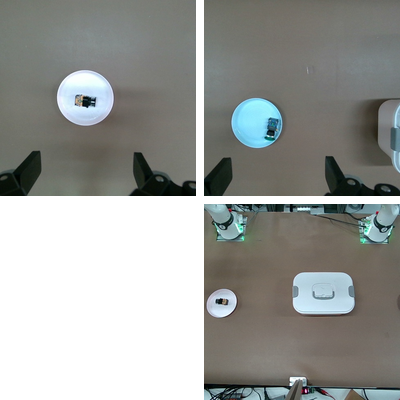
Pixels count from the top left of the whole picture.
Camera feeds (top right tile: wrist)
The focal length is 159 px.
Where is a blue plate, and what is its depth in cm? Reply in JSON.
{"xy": [249, 124], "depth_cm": 58.9}
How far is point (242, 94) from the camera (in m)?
0.583
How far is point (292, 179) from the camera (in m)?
0.609
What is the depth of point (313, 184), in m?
0.609
